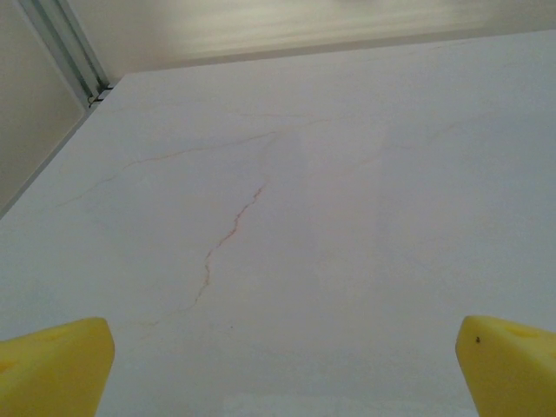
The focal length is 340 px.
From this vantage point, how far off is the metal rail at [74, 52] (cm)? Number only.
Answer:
43
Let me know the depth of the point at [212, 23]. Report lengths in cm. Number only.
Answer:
40
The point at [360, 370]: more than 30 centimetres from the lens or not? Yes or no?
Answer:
no
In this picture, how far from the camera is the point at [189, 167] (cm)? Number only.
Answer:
28
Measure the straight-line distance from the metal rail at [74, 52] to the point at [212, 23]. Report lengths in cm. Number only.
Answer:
18
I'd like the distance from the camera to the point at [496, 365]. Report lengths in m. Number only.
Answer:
0.08
